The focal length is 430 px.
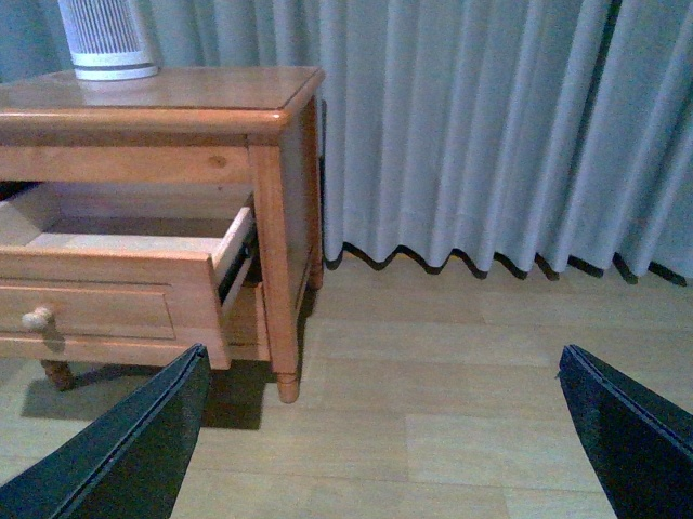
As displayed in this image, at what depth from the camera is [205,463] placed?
2.174ft

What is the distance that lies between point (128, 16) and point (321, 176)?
479 mm

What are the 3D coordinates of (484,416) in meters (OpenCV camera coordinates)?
(0.239, 0.265, 0.745)

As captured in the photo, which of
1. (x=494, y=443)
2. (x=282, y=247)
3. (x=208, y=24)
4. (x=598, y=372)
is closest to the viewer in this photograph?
(x=598, y=372)

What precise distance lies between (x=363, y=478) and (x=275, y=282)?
0.33 meters

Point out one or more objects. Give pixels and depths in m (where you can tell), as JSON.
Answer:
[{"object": "large ribbed white-grey cylinder", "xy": [106, 38], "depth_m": 0.640}, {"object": "open drawer", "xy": [108, 308], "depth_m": 0.425}, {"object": "nightstand", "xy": [161, 93]}]

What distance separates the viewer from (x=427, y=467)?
0.66m

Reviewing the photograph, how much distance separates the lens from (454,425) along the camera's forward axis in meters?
0.73

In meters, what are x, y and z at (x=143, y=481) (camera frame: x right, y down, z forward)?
(-0.035, 0.038, 0.074)

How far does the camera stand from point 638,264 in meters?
1.05

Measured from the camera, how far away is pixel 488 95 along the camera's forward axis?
895 mm

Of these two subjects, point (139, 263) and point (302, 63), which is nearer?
point (139, 263)

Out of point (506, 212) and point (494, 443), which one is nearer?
point (494, 443)

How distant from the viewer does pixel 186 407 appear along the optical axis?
88 mm

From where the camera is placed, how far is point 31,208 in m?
0.61

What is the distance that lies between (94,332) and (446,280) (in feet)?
2.79

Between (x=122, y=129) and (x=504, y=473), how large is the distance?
2.301 ft

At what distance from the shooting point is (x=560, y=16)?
804 mm
